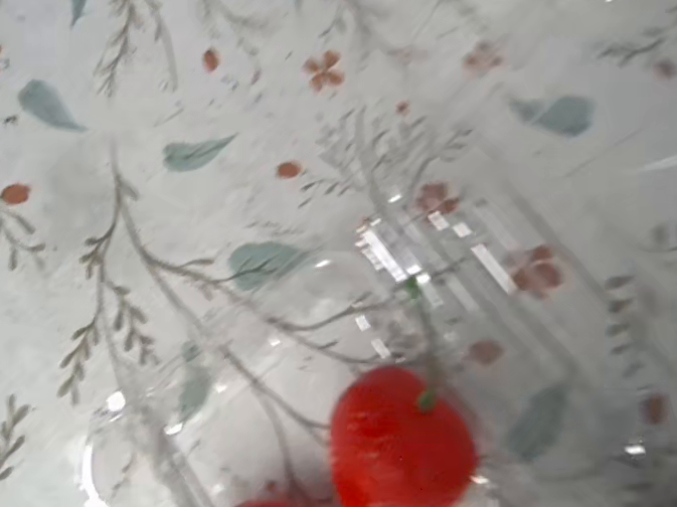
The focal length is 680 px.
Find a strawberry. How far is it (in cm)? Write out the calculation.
Position in the image: (398, 431)
Edges: (343, 505), (447, 401)
Apparent span = sqrt((447 - 343)^2 + (505 - 401)^2) = 147 px
True span ≈ 3.9 cm
Distance = focal length * true span / apparent span = 680 * 3.9 / 147 = 18.0 cm
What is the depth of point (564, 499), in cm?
19.5
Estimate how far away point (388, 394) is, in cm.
18.3
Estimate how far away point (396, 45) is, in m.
0.239
